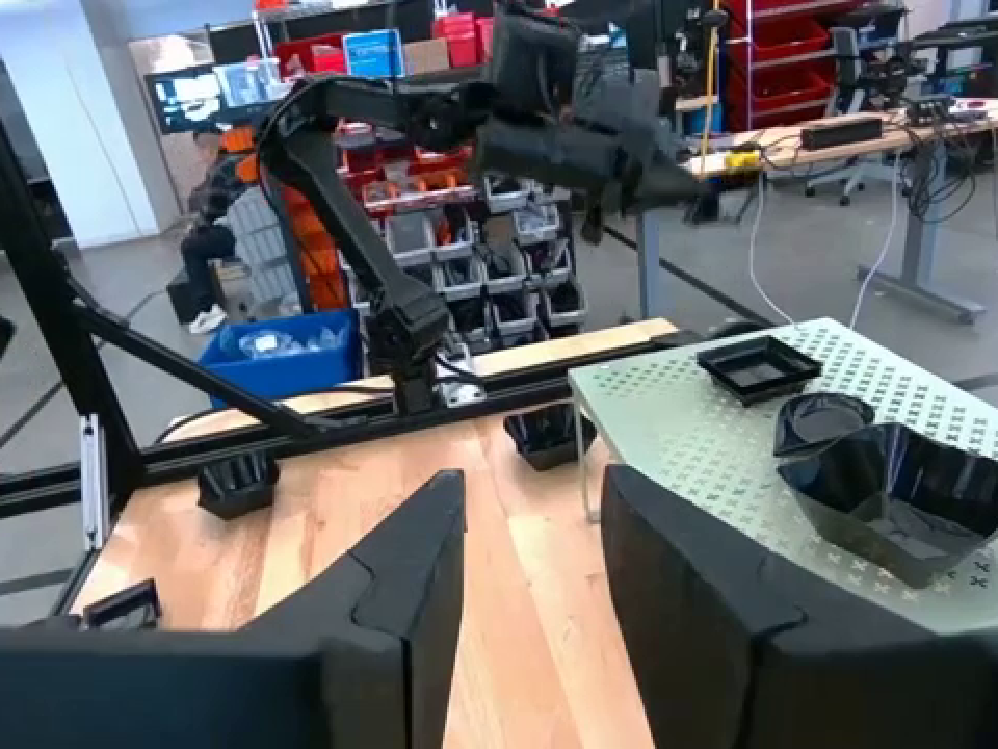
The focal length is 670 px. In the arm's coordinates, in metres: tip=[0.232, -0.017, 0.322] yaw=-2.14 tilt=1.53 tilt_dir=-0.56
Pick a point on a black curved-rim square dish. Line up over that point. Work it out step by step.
Black curved-rim square dish: at (909, 500)
Where the gripper would land: below the picture
Error right in the picture ≈ 0.196 m
Error up in the picture ≈ 0.205 m
Picture right, in the arm's axes = (cos(yaw), sin(yaw)) = (cos(-2.14), sin(-2.14)) = (-0.539, -0.842)
Picture up, in the arm's axes = (-sin(yaw), cos(yaw)) = (0.842, -0.539)
Move = error right · picture right + error up · picture up = 0.196 · (-0.539, -0.842) + 0.205 · (0.842, -0.539) = (0.067, -0.276) m
Target = tip + move = (0.232, -0.017) + (0.067, -0.276) = (0.299, -0.293) m
Length of the move = √(0.067² + (-0.276)²) = 0.284 m
Lined up to begin with (within 0.02 m)? 0.284 ≥ 0.02, so no
